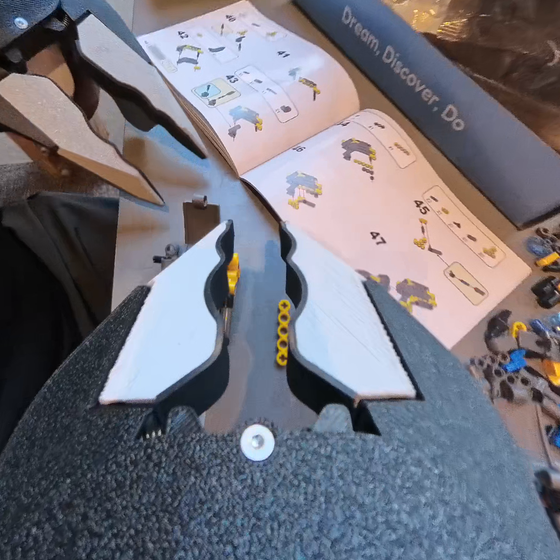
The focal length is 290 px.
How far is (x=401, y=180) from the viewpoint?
0.223 m

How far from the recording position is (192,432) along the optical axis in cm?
5.8

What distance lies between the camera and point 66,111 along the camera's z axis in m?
0.150

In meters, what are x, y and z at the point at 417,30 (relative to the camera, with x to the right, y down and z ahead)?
(0.103, -0.189, 0.213)

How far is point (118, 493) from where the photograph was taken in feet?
0.153

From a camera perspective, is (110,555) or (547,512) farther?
(547,512)

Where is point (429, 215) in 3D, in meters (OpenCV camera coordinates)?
(0.110, -0.049, 0.223)

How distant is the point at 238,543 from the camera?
0.044 metres

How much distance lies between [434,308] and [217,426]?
0.508 feet

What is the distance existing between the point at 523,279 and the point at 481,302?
0.039 metres

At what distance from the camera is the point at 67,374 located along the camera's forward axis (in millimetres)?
66

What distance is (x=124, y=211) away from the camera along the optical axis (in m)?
0.202

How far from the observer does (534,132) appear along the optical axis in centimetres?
19.5

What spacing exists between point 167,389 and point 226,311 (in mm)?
110

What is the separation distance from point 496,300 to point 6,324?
342mm

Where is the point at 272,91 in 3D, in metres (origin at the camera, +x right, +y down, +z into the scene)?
(-0.007, -0.151, 0.222)

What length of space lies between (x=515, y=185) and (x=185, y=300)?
0.792 ft

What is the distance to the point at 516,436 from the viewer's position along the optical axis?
0.184m

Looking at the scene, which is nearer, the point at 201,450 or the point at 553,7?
the point at 201,450

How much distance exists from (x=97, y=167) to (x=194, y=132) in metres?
0.067
